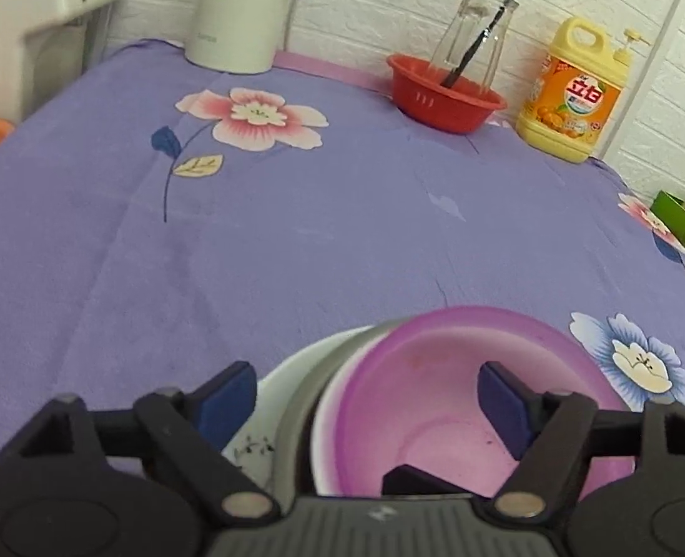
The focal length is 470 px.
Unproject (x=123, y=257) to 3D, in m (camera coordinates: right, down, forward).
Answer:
(-0.132, -0.011, 0.258)

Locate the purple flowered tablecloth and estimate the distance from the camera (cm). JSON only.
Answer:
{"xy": [310, 216], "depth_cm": 34.9}

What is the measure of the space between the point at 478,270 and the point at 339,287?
12.6 centimetres

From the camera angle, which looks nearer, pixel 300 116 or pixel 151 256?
pixel 151 256

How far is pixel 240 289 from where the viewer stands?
268 millimetres

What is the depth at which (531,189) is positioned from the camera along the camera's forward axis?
0.542 meters

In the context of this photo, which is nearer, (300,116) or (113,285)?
(113,285)

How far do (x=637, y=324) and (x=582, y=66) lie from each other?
46.8 centimetres

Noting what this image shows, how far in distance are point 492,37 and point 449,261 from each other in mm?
386

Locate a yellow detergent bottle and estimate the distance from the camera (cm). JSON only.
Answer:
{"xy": [578, 91], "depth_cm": 63.8}

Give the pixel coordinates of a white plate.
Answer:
(278, 404)

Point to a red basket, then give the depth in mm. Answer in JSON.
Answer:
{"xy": [447, 97], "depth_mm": 566}

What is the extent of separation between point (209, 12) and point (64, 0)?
19.8cm

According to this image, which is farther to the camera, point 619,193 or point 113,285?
point 619,193

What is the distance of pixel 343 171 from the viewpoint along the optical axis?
1.391 feet

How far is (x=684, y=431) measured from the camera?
2.92 inches

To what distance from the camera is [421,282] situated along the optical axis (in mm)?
324

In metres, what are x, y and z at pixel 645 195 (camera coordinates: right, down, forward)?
(0.708, -0.189, 0.917)

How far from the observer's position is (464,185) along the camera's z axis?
0.483m

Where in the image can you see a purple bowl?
(453, 404)

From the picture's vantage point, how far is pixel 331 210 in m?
0.365

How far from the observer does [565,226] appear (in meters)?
0.482
